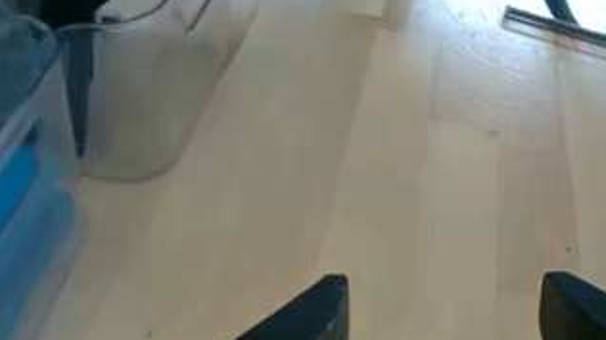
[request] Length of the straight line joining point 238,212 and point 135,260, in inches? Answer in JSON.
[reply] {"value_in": 2.4}
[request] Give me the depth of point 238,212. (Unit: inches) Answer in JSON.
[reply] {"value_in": 13.8}
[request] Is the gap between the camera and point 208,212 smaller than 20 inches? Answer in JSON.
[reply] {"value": true}
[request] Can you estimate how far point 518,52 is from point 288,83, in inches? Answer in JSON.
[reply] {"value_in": 7.3}
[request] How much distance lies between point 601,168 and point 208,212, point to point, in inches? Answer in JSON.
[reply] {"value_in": 9.8}
